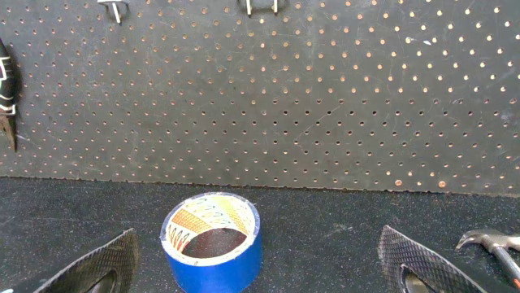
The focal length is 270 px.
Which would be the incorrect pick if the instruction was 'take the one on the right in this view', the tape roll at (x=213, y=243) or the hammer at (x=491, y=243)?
The tape roll.
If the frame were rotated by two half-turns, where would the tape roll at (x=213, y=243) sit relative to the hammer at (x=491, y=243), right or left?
Left.
